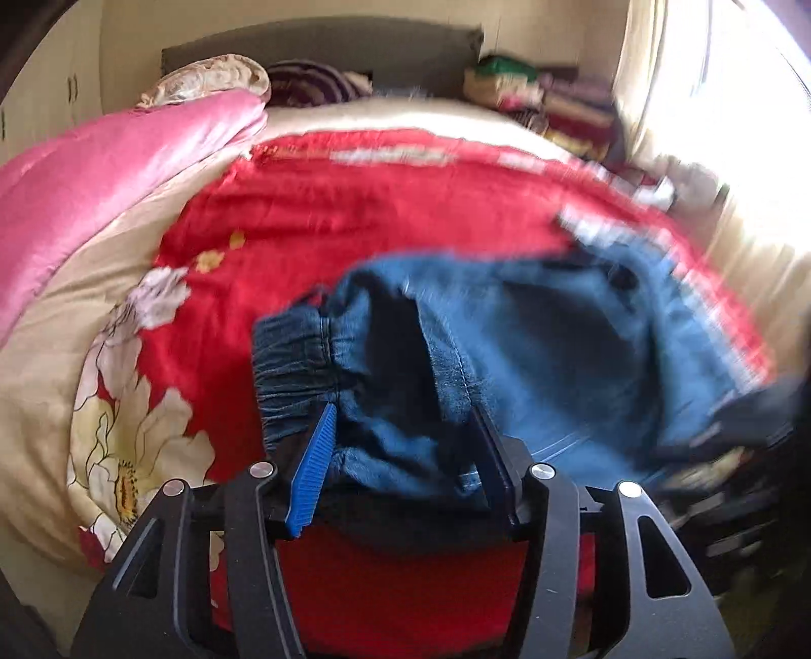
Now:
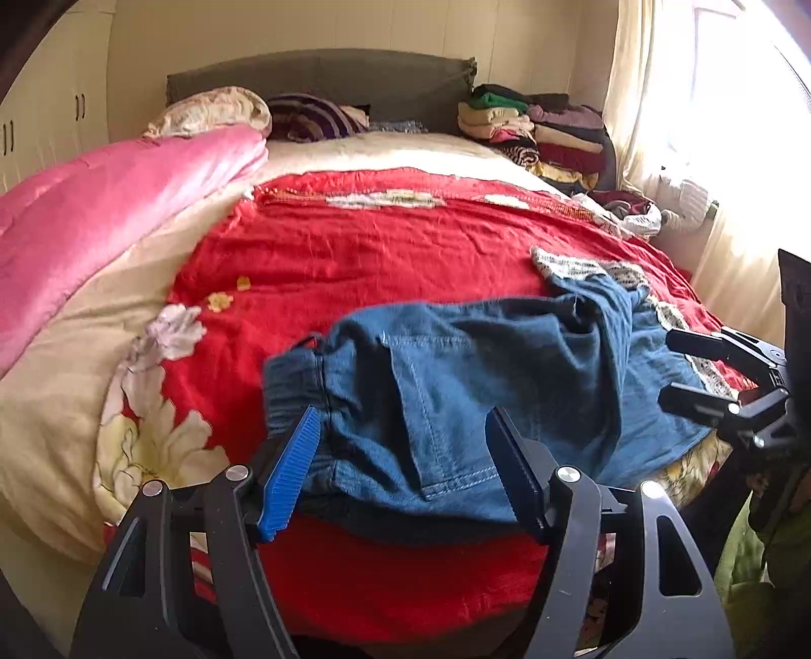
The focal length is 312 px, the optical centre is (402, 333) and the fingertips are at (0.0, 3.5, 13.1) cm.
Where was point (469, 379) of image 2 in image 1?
[507, 343]
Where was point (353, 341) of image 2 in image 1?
[368, 293]
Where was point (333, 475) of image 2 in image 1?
[343, 462]
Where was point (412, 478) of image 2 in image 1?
[445, 463]
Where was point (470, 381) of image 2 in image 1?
[507, 345]
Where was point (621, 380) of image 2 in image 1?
[664, 350]
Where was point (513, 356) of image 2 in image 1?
[554, 319]
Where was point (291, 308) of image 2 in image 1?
[290, 264]
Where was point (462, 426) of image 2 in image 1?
[508, 398]
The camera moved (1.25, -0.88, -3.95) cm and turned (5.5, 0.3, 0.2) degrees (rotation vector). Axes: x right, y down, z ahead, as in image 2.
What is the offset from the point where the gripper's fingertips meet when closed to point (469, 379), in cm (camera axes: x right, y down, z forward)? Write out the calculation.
In image 1: (507, 343)
Lens distortion: small
Without the rotation = (507, 343) rotated by (-5.5, -0.3, -0.2) degrees = (506, 373)
Shift in x = 506 - 469 = 37 px
Pixels from centre = 506 - 402 = 104 px
Depth = (focal length · move right - pixels from centre · move ahead) / shift = (312 · 1.25 - 104 · (-3.95)) / 37 = (390 - (-410.8)) / 37 = 800.8 / 37 = 21.6 cm
Right of the camera = (x - centre x) · depth / focal length = (469 - 402) · 21.6 / 312 = 4.6 cm
Down from the camera = (y - centre y) · depth / focal length = (379 - 333) · 21.6 / 312 = 3.2 cm
Offset = (right, down, depth) - fingertips = (4.6, 3.2, 21.6) - (0.0, 3.5, 13.1) = (4.6, -0.3, 8.5) cm
Would the fingertips close on that exact spot? no
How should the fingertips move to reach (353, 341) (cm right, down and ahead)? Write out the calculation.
In image 1: (368, 293)
Lens distortion: small
Without the rotation = (368, 293) rotated by (-5.5, -0.3, -0.2) degrees = (367, 323)
Shift in y = 323 - 341 = -18 px
Pixels from centre = 323 - 333 = -10 px
Depth = (focal length · move down - pixels from centre · move ahead) / shift = (312 · (-0.88) - (-10) · (-3.95)) / (-18) = (-274.56 - 39.5) / (-18) = -314.06 / (-18) = 17.4 cm
Right of the camera = (x - centre x) · depth / focal length = (353 - 402) · 17.4 / 312 = -2.7 cm
Down from the camera = (y - centre y) · depth / focal length = (341 - 333) · 17.4 / 312 = 0.4 cm
Offset = (right, down, depth) - fingertips = (-2.7, 0.4, 17.4) - (0.0, 3.5, 13.1) = (-2.7, -3.1, 4.3) cm
Would the fingertips close on that exact spot? no
